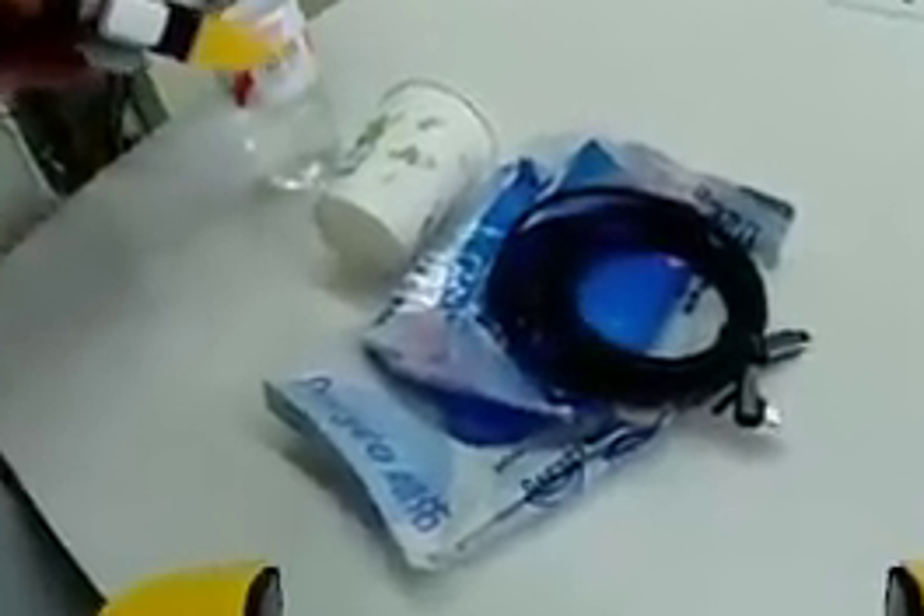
Prompt: To land on the crinkled blue plastic packet, should the cup move up or down on screen?
Response: Down.

Prompt: Is the cup less than 1 inch wide from edge to edge?
Response: Nope.

